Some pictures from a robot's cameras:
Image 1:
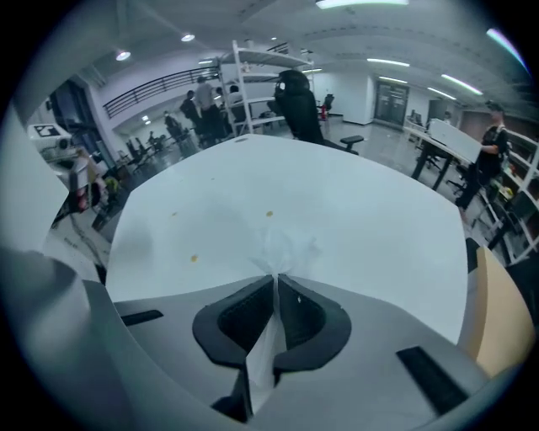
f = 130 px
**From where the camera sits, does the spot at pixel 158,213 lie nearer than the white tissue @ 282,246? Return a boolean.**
False

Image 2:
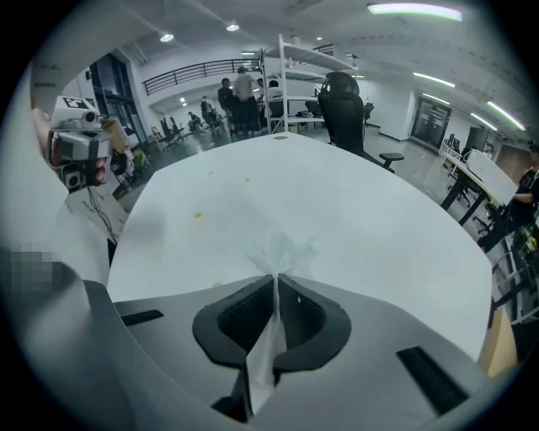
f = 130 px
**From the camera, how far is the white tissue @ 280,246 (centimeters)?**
13.5 centimeters

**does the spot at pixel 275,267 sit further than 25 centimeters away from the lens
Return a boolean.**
False

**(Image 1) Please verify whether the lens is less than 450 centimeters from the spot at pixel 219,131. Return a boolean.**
True

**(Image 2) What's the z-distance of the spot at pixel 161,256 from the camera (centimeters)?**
13.1 centimeters

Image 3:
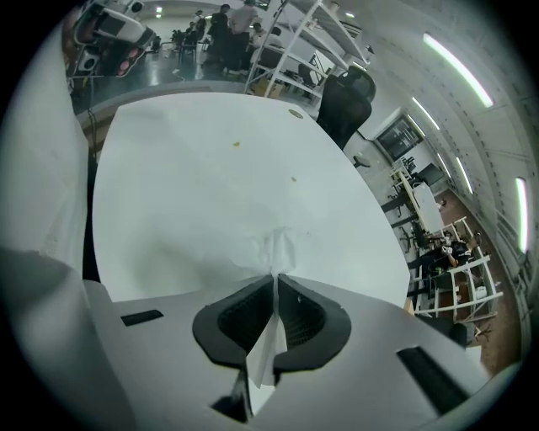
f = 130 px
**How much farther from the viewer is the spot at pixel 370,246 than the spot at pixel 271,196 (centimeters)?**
6.2 centimeters

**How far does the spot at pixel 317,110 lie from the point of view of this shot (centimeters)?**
275.8 centimeters

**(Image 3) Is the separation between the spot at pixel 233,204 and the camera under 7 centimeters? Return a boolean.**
False

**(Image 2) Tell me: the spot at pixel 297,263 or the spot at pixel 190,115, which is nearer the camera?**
The spot at pixel 297,263

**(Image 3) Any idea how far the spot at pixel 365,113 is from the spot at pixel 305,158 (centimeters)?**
66.1 centimeters

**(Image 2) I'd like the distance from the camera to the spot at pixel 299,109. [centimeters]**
266.5 centimeters

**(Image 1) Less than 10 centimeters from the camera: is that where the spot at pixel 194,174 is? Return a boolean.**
False

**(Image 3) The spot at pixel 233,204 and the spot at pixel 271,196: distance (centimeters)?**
5.6 centimeters

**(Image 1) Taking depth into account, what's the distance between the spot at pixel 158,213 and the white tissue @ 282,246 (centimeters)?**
26.5 centimeters

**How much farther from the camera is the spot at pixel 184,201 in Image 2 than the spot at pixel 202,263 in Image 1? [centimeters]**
8.2 centimeters

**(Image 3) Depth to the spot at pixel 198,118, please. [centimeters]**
19.1 centimeters

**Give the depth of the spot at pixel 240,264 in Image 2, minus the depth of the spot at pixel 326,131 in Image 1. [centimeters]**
-328.9 centimeters

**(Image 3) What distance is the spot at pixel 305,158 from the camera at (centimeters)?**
26.9 centimeters

